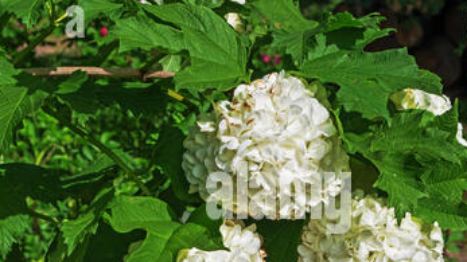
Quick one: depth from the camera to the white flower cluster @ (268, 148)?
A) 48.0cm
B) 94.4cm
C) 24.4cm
A

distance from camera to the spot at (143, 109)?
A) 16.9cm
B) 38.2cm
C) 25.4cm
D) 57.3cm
D

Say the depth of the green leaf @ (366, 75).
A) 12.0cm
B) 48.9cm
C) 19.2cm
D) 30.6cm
B

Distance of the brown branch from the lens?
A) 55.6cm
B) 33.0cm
A

